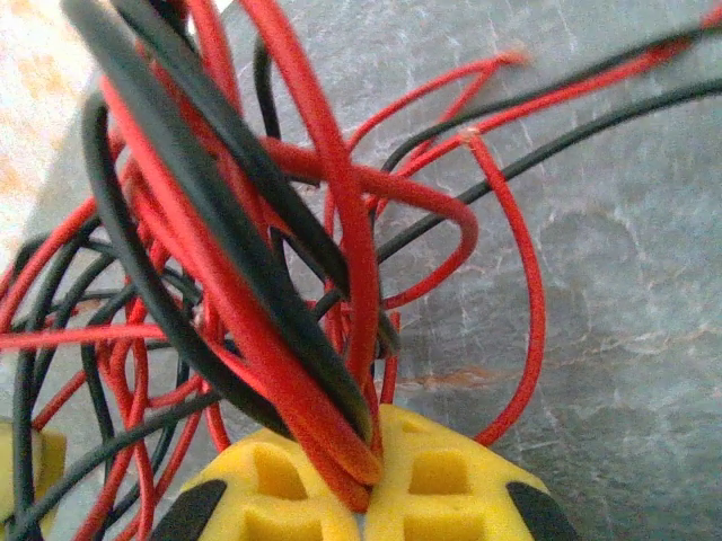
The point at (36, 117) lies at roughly 22.0 in from the camera.
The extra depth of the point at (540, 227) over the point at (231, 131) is 2.9 in.
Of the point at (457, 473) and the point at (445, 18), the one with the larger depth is the point at (445, 18).
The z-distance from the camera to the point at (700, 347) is 3.6 in.
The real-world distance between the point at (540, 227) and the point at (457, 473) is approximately 3.0 in.
